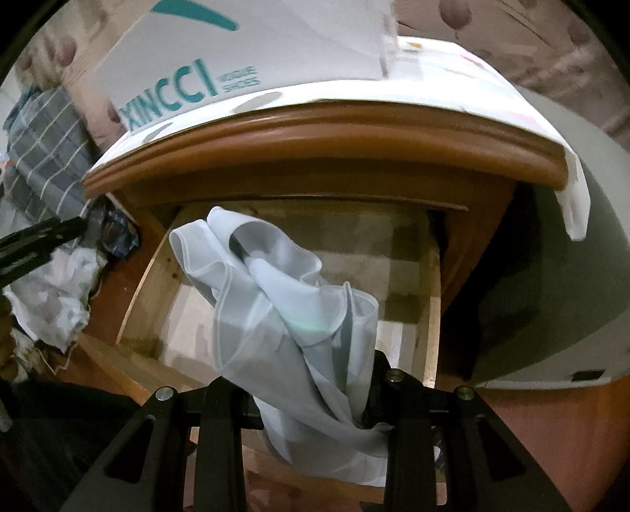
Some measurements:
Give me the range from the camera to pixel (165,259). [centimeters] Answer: 31.0
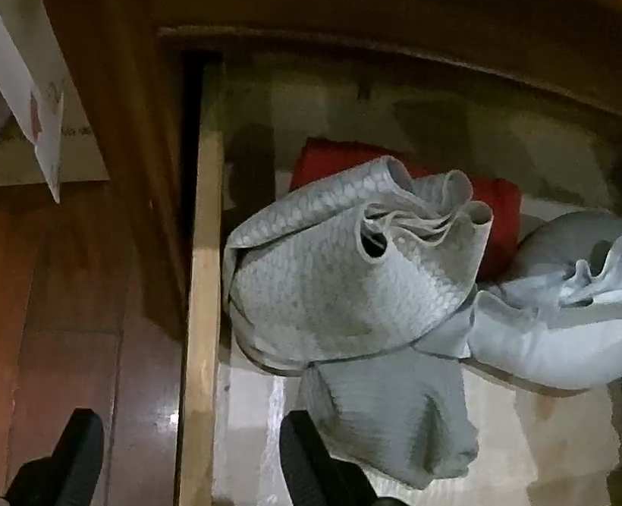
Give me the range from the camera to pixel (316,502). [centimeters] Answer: 8.7
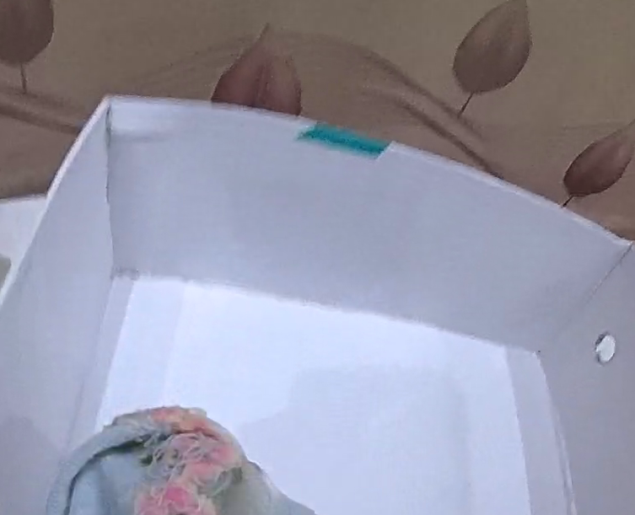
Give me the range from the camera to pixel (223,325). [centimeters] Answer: 26.7
